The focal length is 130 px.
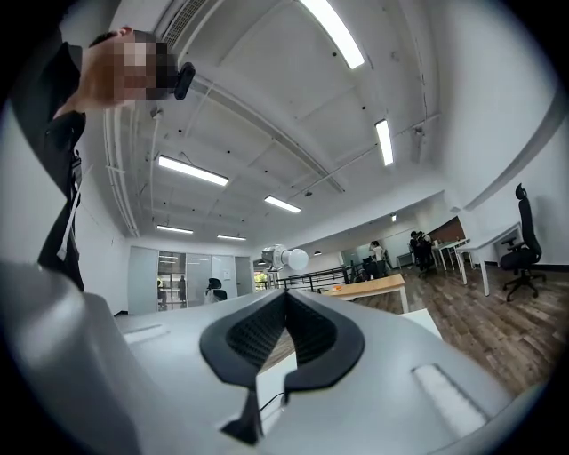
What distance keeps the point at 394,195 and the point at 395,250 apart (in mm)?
2474

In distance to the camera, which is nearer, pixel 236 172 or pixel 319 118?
pixel 319 118

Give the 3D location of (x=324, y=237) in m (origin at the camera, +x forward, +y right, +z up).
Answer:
(4.370, 1.219, -0.457)

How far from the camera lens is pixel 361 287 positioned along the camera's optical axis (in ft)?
5.533

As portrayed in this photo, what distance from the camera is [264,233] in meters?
6.436

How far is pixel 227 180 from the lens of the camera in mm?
2193

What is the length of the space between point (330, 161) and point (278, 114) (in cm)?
165.0

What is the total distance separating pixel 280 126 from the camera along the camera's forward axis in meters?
2.026

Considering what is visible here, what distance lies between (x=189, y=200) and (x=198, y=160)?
184.5 centimetres

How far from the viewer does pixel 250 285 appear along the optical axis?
5633mm

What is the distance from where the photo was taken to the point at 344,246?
5.163 m

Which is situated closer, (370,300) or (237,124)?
(237,124)

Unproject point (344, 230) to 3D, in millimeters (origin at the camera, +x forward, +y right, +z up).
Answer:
(3946, 1759, -202)

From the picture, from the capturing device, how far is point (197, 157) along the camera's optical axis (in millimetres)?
2403

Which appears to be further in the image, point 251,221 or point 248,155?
point 251,221

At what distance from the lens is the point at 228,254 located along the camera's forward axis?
231.13 inches

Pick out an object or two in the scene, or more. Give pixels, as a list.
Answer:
- bulb (293, 259)

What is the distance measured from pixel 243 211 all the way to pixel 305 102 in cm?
406.6
